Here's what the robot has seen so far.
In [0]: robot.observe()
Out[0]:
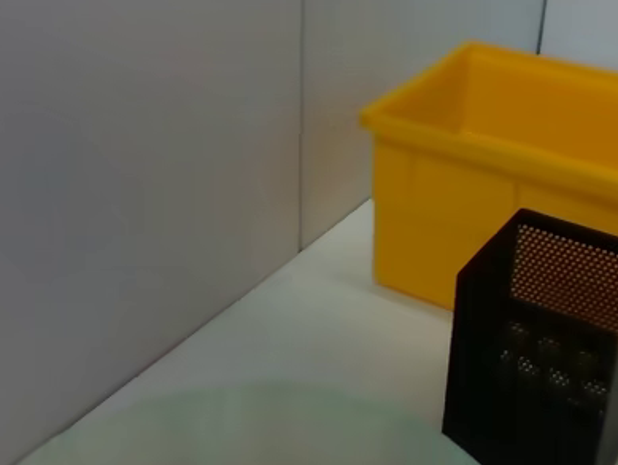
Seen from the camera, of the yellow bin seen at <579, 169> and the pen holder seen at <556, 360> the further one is the yellow bin.
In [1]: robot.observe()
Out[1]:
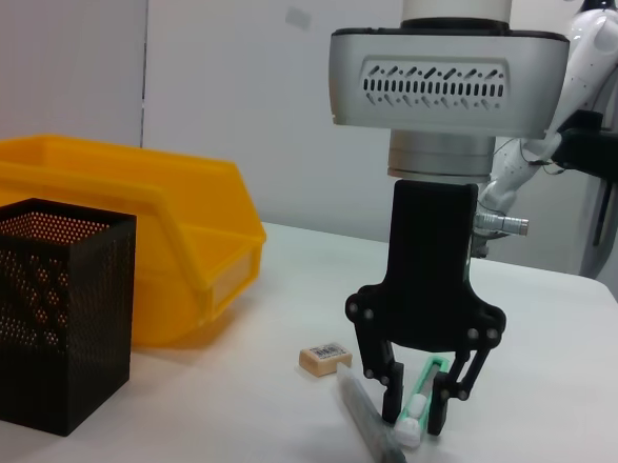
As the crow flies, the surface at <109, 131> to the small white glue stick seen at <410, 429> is 57.2 cm.
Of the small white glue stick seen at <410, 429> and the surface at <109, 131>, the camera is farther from the surface at <109, 131>.
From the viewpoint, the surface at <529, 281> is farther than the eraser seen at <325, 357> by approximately 27.0 cm.
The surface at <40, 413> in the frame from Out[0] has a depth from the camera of 46.8 cm.
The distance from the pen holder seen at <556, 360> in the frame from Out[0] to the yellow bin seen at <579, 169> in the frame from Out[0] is 11.7 cm.
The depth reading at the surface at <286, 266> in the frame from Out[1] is 68.1 cm.
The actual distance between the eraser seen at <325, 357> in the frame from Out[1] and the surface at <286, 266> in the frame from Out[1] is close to 23.7 cm.
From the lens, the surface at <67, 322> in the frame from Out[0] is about 46.3 cm away.
